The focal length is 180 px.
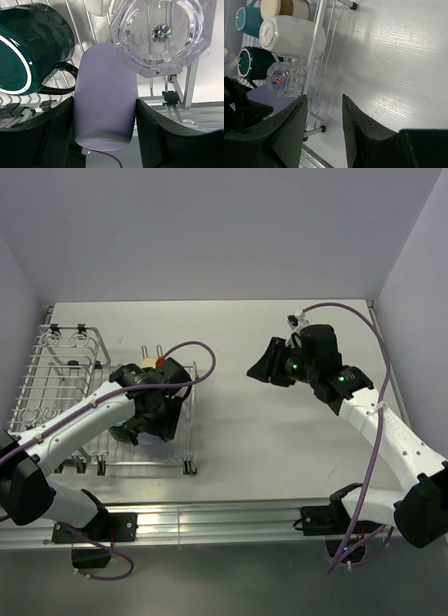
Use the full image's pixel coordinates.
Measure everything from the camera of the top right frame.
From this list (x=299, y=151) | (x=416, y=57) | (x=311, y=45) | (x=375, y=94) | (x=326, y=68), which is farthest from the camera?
(x=326, y=68)

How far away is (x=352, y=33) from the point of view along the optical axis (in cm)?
38.1

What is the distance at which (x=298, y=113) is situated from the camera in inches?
4.35

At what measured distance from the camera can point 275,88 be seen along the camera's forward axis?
334 millimetres

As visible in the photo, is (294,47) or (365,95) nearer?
(294,47)

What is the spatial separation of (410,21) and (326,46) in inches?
7.66

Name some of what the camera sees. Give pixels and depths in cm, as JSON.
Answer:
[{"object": "light blue mug", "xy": [246, 18], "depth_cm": 36.6}, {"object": "rack", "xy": [322, 29], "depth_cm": 34.6}]

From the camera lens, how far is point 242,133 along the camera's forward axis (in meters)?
0.071

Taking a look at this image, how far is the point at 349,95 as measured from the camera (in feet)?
1.291

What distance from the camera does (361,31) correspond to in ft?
1.206

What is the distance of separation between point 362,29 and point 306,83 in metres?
0.161

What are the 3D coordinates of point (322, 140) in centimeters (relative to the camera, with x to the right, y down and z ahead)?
(-3.6, 14.3, 44.9)

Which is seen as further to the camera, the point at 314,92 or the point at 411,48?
the point at 314,92

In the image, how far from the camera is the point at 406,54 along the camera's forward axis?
0.316 m

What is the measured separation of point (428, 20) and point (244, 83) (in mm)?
576

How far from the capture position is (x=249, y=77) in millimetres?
408

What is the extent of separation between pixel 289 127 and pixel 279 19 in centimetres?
25.4

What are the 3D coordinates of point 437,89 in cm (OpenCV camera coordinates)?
(16.5, 0.9, 29.0)
